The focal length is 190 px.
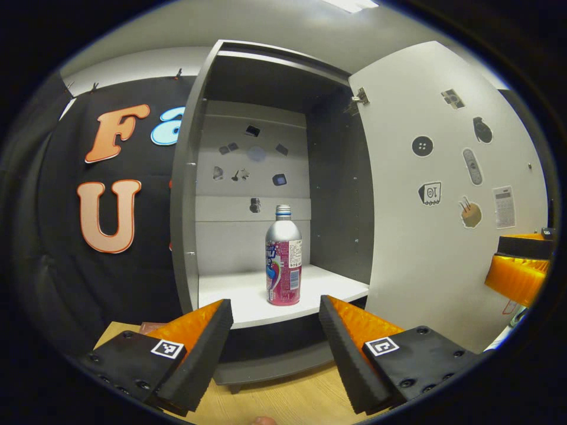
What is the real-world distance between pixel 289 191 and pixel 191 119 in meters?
0.42

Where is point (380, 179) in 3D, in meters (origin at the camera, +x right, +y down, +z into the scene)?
(0.201, -0.079, 0.352)

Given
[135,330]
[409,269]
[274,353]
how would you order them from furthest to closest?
1. [135,330]
2. [274,353]
3. [409,269]

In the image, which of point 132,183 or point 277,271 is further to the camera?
point 132,183

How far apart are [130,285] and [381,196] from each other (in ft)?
2.83

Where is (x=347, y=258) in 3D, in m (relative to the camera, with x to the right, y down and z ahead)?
(0.167, 0.133, 0.457)

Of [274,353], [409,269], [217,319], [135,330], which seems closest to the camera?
[217,319]

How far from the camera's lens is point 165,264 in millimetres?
560

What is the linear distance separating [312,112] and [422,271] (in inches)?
25.00

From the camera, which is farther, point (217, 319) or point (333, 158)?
point (333, 158)

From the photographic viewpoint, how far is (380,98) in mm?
310

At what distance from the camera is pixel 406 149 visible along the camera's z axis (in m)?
0.28

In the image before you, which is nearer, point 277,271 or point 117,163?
point 277,271

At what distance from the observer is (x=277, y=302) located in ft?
1.01

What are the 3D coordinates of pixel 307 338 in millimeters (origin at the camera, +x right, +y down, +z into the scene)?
(73, 395, 412)

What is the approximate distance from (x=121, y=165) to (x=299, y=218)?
2.333 ft

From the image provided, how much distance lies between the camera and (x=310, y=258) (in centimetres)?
60.9

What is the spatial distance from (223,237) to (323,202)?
0.31m

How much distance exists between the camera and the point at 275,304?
0.31 m

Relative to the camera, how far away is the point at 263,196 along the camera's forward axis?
55.7 cm

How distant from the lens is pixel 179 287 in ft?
0.62

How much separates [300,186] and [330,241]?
22.5 centimetres

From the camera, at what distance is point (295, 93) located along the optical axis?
471mm
